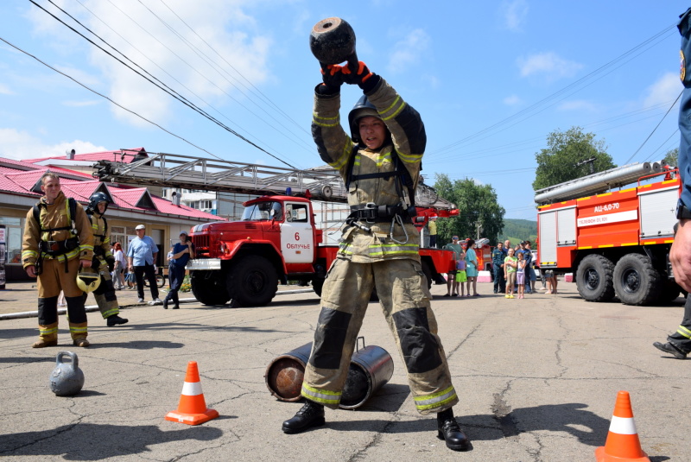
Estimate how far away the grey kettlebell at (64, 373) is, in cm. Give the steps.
Endpoints: (66, 350), (66, 396)
Actual span ≈ 34.1 cm
Apparent span = 396 - 350 = 46 px
Focal length ≈ 550 px
Distance = focal length · actual span / apparent span = 550 · 34.1 / 46 = 407.7 cm
